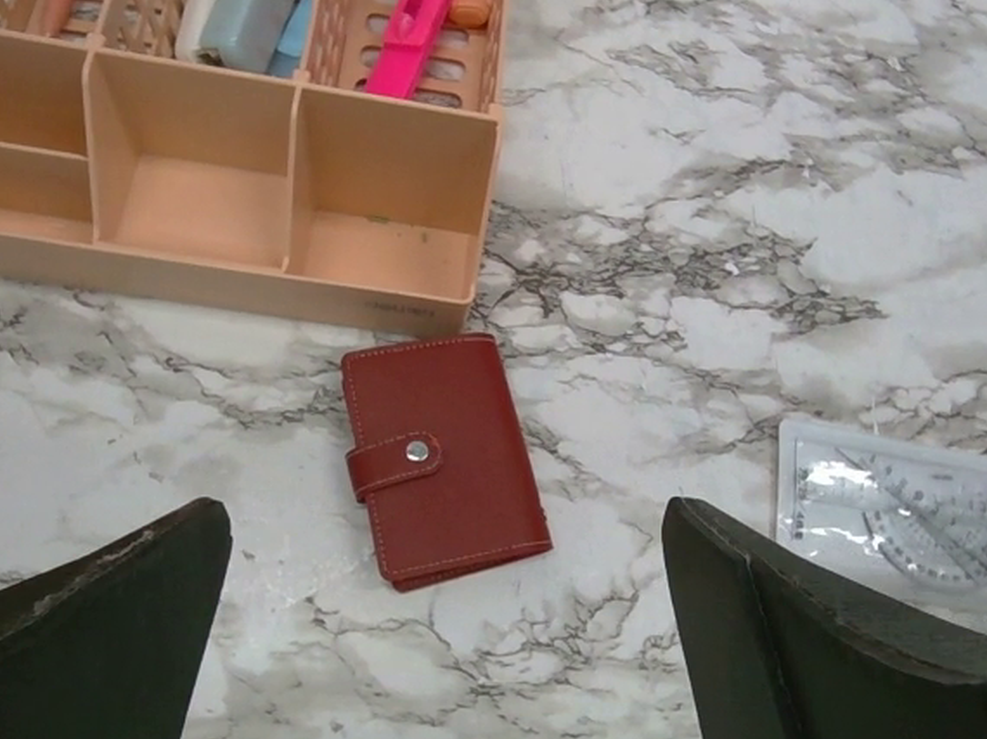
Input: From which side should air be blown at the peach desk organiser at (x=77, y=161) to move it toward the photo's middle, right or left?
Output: left
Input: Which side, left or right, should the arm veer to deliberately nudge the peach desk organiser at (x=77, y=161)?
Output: left
